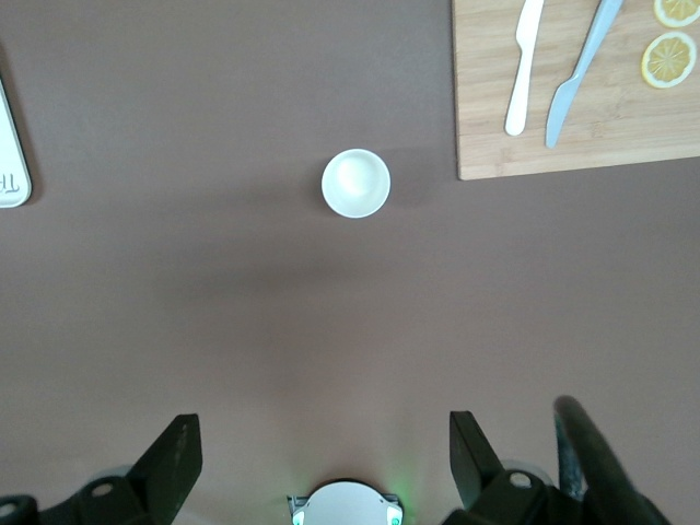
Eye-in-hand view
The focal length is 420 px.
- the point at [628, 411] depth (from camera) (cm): 64.8
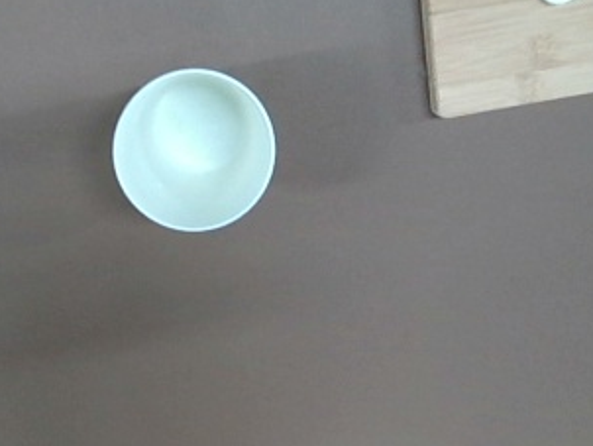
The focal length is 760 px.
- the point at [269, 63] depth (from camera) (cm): 43.0
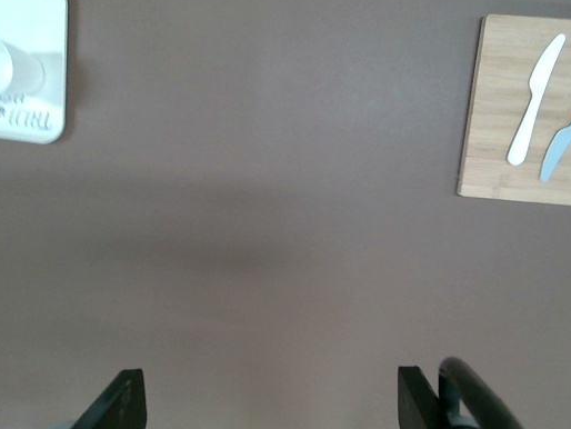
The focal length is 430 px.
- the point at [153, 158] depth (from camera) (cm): 62.3
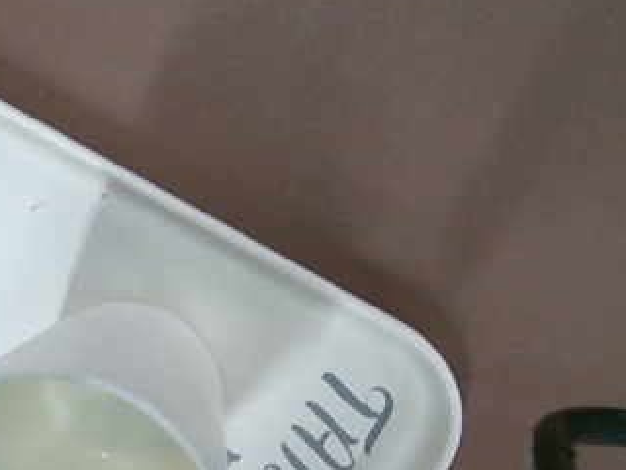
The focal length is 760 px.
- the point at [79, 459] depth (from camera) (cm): 22.2
